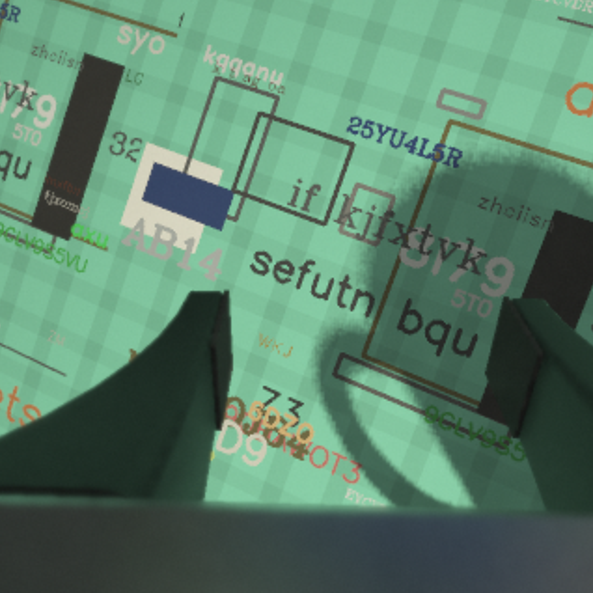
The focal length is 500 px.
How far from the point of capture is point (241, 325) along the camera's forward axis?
0.200 metres

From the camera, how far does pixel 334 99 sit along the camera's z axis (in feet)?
0.580

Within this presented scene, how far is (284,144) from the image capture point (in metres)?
0.184

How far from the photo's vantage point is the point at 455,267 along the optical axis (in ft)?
0.589

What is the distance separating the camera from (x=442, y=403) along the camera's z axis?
0.621 ft

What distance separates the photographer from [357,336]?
19.1 cm

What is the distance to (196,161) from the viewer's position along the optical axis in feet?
0.629
